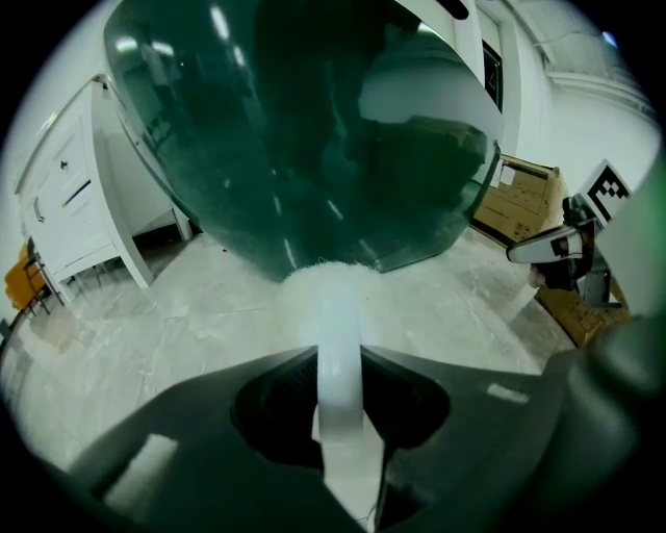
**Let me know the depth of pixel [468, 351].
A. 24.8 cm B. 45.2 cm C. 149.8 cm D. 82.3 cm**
A

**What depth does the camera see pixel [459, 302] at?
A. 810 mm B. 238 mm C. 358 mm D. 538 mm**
C

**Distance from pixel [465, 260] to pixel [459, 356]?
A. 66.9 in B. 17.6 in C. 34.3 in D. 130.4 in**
B

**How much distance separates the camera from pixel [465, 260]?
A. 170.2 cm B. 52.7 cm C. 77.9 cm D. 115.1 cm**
B

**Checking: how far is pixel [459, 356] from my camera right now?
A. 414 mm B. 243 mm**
B

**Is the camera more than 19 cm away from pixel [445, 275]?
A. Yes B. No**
A

